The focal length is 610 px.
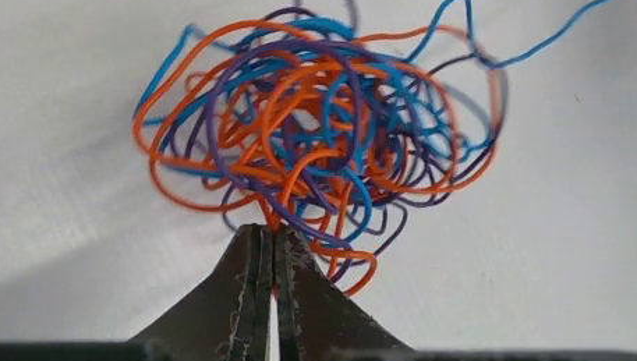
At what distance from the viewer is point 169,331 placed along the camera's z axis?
83mm

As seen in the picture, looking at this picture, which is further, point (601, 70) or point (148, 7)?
point (601, 70)

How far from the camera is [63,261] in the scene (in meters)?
0.213

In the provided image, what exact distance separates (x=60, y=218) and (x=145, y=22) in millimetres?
83

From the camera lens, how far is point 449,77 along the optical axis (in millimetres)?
318

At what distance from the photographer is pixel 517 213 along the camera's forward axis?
1.091 feet

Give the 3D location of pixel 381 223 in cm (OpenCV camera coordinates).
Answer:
(2.7, 1.9, 28.2)

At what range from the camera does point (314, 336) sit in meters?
0.083

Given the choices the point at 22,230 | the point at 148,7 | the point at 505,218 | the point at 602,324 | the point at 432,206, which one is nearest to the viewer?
the point at 22,230

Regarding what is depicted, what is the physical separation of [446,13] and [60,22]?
194 mm

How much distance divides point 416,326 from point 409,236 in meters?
0.042

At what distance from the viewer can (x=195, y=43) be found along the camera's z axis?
247 millimetres

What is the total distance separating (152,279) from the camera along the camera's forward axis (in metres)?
0.229

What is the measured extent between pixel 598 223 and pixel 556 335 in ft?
0.239

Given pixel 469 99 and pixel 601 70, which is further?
pixel 601 70

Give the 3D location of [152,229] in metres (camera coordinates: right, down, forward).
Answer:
(-0.064, 0.018, 0.231)

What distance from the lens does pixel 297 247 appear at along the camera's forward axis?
12.7cm

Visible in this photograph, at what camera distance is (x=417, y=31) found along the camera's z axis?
0.307 meters

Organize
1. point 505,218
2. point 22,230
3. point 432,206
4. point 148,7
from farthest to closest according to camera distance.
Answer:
point 505,218 > point 432,206 > point 148,7 > point 22,230

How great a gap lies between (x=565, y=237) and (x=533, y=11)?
0.425 feet

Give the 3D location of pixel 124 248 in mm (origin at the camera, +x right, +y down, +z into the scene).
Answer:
(-73, 25, 224)

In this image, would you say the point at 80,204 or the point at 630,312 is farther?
the point at 630,312

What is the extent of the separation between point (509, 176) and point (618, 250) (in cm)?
9.5
